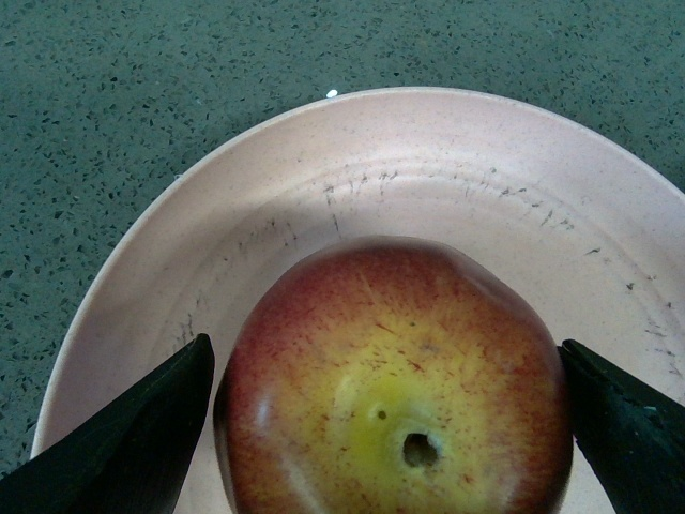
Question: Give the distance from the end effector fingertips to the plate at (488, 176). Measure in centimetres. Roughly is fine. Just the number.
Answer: 9

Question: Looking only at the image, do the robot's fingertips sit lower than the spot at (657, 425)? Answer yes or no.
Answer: No.

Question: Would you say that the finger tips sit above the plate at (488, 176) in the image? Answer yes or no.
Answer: No.

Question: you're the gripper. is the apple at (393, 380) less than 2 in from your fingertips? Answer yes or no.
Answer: Yes.

